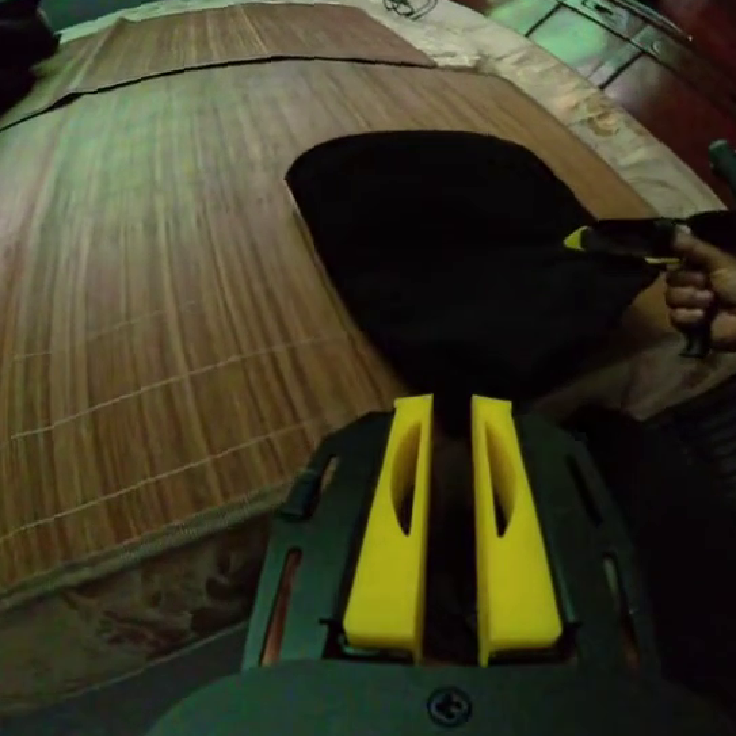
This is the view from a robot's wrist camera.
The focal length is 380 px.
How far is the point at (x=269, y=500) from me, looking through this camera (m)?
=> about 0.241 meters
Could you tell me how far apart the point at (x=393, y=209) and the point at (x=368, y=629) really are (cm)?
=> about 36.0 centimeters
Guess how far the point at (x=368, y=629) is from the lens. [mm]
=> about 58 millimeters
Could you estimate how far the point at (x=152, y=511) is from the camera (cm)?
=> about 22.6 centimeters
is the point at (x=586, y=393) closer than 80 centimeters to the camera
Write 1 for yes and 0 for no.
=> 1
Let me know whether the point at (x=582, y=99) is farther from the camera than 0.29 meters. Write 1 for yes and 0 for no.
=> 1
